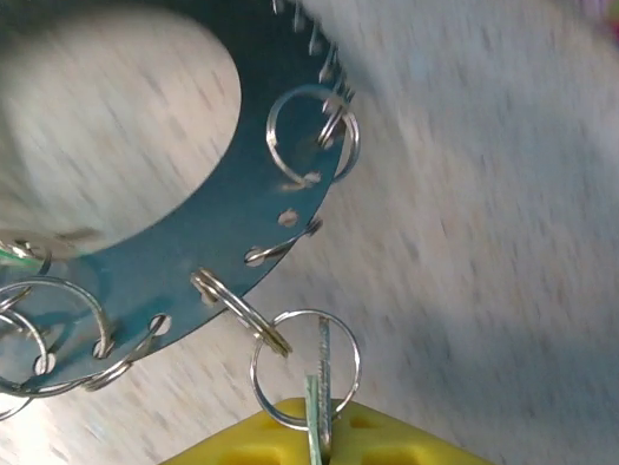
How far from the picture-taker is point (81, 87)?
0.157 meters

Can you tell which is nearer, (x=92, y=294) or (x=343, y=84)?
(x=92, y=294)

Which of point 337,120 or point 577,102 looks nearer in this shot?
point 337,120

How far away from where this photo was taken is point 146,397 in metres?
0.154

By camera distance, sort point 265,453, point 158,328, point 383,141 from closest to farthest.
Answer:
1. point 265,453
2. point 158,328
3. point 383,141

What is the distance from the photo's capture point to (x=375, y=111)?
17.7 centimetres

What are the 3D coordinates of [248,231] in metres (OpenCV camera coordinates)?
(-0.020, 0.000, 0.151)

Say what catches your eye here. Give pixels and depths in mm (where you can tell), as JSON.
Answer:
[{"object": "keyring", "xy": [190, 250]}, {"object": "key", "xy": [316, 419], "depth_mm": 71}]

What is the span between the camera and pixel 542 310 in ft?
0.607

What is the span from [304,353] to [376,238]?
5.0 centimetres

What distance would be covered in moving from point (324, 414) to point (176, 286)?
3.25 inches

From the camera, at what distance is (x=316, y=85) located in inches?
6.51

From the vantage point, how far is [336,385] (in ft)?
0.544

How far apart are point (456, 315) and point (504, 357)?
0.027m

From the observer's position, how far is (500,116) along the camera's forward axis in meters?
0.187

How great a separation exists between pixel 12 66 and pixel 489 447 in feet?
0.721

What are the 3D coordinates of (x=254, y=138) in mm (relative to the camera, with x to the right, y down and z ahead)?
(-19, -32, 161)

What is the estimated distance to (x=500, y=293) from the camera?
18.2cm
